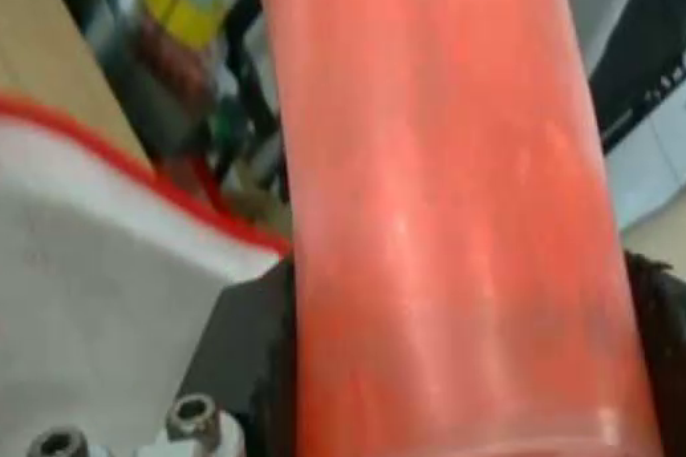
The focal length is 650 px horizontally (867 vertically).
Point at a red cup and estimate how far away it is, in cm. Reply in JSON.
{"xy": [446, 205], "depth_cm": 10.1}
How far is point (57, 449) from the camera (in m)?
0.08
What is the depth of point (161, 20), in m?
0.94
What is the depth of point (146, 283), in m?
0.29
